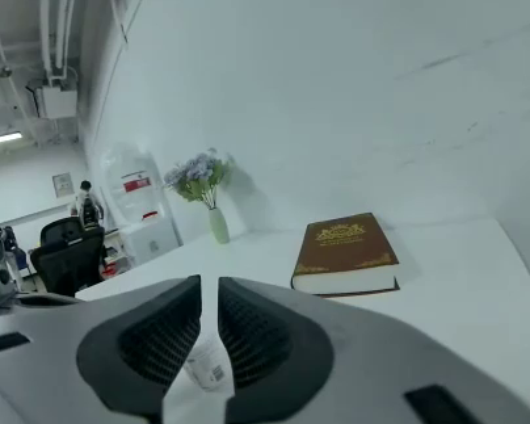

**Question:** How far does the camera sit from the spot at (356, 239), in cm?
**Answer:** 38 centimeters

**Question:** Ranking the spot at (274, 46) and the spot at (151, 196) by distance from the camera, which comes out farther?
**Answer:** The spot at (151, 196)

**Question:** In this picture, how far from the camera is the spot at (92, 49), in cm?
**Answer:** 137 centimeters

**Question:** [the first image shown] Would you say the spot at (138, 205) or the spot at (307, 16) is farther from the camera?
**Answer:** The spot at (138, 205)

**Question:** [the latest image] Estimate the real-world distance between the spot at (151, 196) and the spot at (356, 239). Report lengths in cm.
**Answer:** 116 centimeters

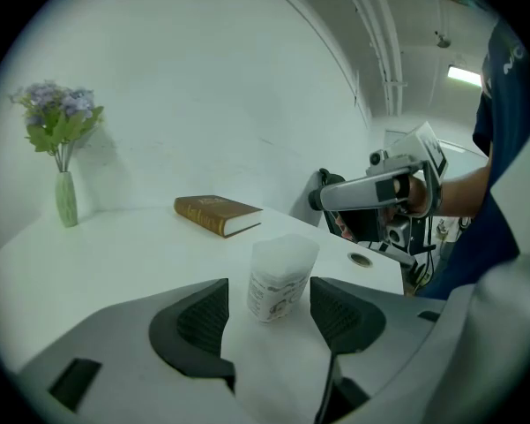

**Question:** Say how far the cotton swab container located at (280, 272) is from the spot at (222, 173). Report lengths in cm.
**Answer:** 50 centimeters

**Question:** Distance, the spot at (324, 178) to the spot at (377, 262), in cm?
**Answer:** 79 centimeters

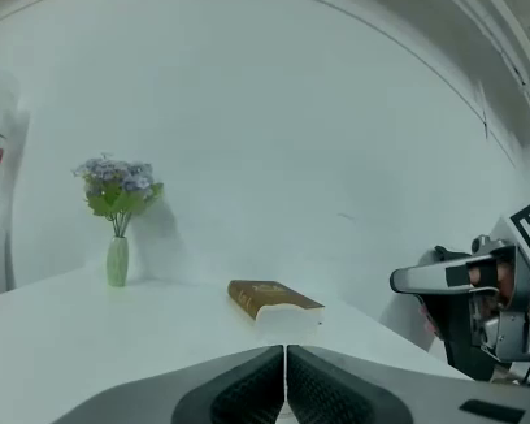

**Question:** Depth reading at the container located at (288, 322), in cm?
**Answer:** 37 centimeters

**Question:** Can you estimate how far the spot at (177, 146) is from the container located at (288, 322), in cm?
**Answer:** 60 centimeters

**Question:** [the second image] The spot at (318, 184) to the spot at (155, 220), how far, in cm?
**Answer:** 108 centimeters

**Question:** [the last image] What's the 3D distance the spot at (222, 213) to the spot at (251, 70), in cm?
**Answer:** 53 centimeters

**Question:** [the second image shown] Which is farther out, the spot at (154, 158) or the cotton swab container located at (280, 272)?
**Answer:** The spot at (154, 158)

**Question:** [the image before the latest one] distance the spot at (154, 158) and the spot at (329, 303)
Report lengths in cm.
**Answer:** 52 centimeters

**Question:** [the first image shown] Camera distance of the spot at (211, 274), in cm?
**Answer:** 50 centimeters

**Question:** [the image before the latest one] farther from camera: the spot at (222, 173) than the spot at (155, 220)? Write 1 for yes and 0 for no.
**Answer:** 1

